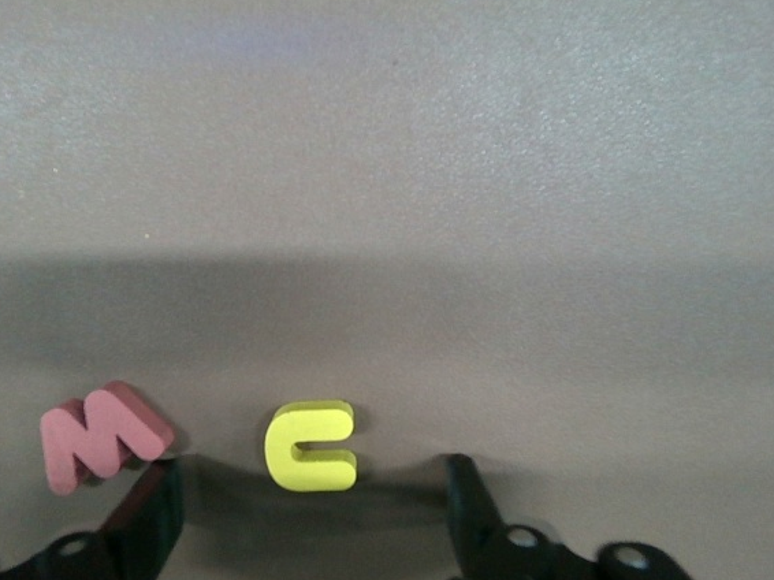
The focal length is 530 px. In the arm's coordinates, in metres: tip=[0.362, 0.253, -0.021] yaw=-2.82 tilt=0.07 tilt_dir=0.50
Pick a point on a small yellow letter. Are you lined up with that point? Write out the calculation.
Small yellow letter: pixel (298, 469)
Going straight down, the gripper lands at: (313, 472)
Error right in the picture: about -0.001 m
Error up in the picture: about 0.012 m
Picture right, in the arm's axes = (cos(yaw), sin(yaw)) = (cos(-2.82), sin(-2.82)) = (-0.949, -0.316)
Picture up, in the arm's axes = (-sin(yaw), cos(yaw)) = (0.316, -0.949)
Move = error right * picture right + error up * picture up = -0.001 * (-0.949, -0.316) + 0.012 * (0.316, -0.949) = (0.005, -0.011) m
Target = tip + move = (0.362, 0.253) + (0.005, -0.011) = (0.367, 0.242) m
Length of the move = sqrt(0.005^2 + (-0.011)^2) = 0.012 m
Lined up (within 0.02 m)? 0.012 < 0.02, so yes
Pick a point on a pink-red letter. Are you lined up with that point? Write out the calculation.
Pink-red letter: pixel (89, 435)
Going straight down, the gripper lands at: (313, 472)
Error right in the picture: about -0.061 m
Error up in the picture: about 0.019 m
Picture right, in the arm's axes = (cos(yaw), sin(yaw)) = (cos(-2.82), sin(-2.82)) = (-0.949, -0.316)
Picture up, in the arm's axes = (-sin(yaw), cos(yaw)) = (0.316, -0.949)
Move = error right * picture right + error up * picture up = -0.061 * (-0.949, -0.316) + 0.019 * (0.316, -0.949) = (0.064, 0.001) m
Target = tip + move = (0.362, 0.253) + (0.064, 0.001) = (0.426, 0.254) m
Length of the move = sqrt(0.064^2 + 0.001^2) = 0.064 m
Lined up (within 0.02 m)? 0.064 >= 0.02, so no
